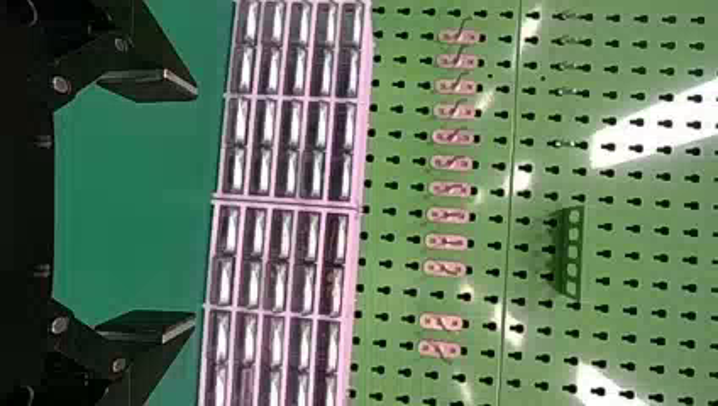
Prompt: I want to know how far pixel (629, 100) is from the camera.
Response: approx. 67.7 cm

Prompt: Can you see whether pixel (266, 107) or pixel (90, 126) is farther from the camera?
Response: pixel (266, 107)

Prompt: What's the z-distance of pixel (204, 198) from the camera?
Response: approx. 55.4 cm

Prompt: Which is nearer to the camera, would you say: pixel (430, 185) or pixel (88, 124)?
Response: pixel (88, 124)

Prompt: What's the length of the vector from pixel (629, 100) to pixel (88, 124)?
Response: approx. 84.2 cm

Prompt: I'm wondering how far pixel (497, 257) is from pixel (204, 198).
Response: approx. 51.9 cm

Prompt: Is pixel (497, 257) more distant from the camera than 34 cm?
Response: yes

